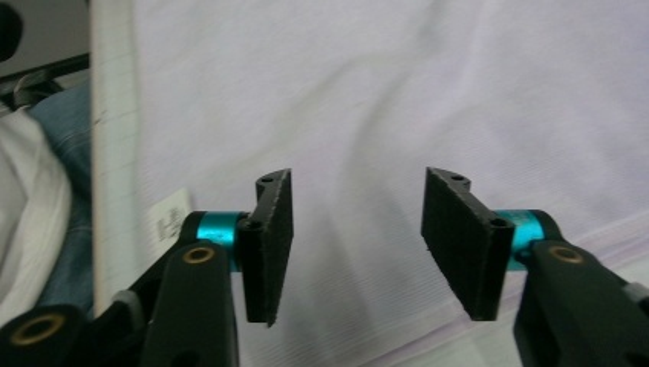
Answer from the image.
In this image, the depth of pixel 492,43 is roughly nineteen centimetres.
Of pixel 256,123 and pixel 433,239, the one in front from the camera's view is pixel 433,239.
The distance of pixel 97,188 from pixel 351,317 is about thirteen centimetres.
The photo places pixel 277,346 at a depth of eleven centimetres.
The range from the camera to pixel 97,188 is sixteen centimetres.
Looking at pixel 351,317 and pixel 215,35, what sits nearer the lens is pixel 351,317.
